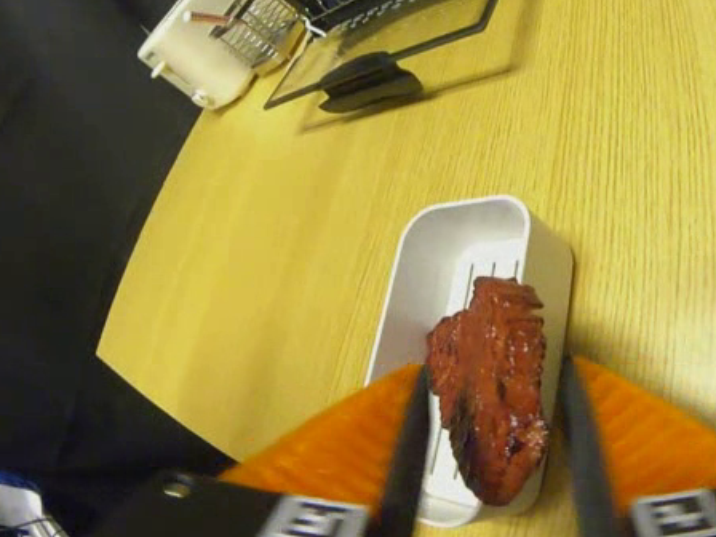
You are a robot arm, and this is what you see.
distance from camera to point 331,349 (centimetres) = 30.4
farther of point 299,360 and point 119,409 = point 119,409
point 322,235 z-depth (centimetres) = 36.3
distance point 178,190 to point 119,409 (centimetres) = 58.5
